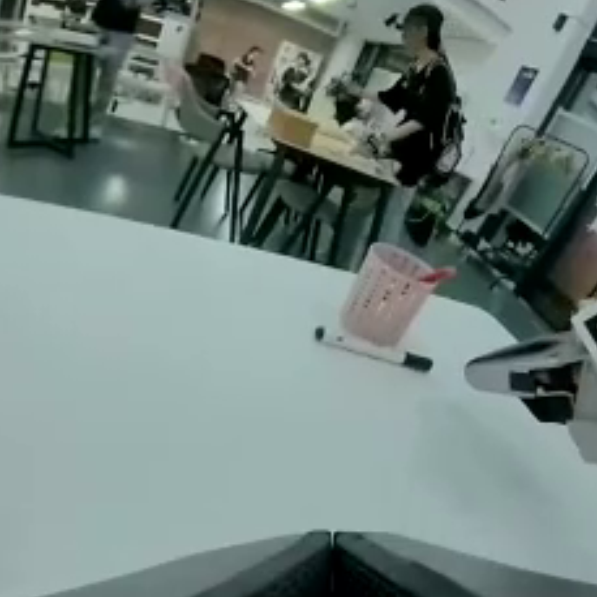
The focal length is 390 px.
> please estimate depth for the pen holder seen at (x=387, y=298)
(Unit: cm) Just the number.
42.6
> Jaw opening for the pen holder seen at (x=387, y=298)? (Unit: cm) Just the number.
7.6
